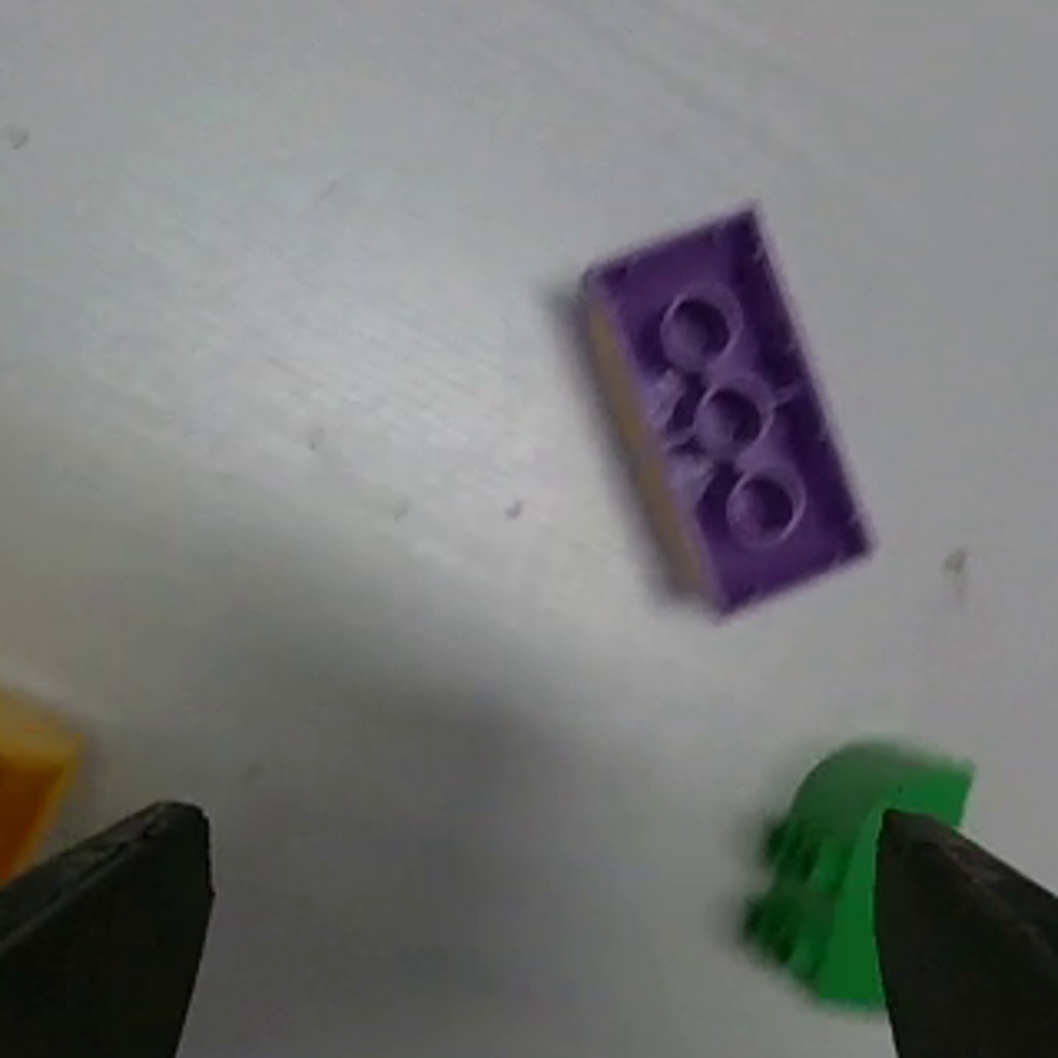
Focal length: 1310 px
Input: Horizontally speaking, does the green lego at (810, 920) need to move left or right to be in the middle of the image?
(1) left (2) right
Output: 1
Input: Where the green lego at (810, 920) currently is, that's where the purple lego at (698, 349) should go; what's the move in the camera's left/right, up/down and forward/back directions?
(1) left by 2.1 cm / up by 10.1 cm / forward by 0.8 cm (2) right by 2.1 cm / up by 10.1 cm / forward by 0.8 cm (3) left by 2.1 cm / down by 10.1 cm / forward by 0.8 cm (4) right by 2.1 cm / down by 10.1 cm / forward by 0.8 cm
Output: 4
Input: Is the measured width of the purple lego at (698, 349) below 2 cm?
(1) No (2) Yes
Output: 1
